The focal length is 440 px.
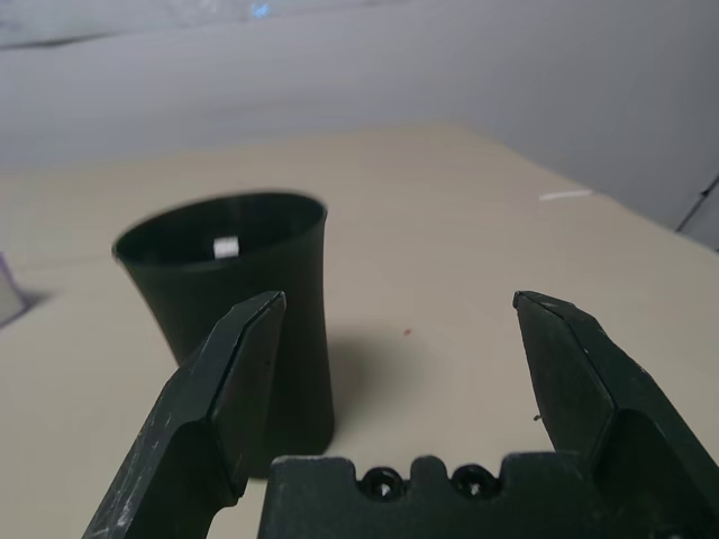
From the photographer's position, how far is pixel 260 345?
0.341 ft

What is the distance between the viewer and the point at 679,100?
4.793 ft

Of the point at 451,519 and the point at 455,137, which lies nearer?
the point at 451,519

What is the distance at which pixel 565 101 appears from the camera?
4.664 feet

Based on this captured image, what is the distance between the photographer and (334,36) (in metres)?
1.279

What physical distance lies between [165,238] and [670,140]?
5.981 ft

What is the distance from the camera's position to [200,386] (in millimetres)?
82

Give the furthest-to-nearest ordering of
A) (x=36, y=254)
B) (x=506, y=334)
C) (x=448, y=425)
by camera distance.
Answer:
(x=36, y=254) > (x=506, y=334) > (x=448, y=425)

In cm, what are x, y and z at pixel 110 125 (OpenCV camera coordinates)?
(-74.3, -43.0, 133.4)

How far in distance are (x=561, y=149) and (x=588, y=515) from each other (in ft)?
5.410

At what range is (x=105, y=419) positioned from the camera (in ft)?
0.811

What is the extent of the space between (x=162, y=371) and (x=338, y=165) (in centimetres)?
50.5

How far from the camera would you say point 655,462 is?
71 mm

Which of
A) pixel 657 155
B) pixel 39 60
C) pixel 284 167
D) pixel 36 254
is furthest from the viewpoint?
pixel 657 155

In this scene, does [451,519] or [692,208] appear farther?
[692,208]

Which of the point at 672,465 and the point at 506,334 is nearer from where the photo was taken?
the point at 672,465

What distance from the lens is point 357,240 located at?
1.434 ft

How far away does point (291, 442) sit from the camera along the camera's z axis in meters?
0.193

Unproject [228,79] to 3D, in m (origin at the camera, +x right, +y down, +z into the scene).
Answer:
(-0.375, -0.556, 1.307)

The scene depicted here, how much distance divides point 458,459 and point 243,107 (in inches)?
52.70

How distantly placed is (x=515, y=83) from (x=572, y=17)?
0.237 metres

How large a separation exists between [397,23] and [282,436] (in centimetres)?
134.8

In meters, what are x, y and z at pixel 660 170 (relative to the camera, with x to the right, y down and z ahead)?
(1.088, -0.344, 1.567)
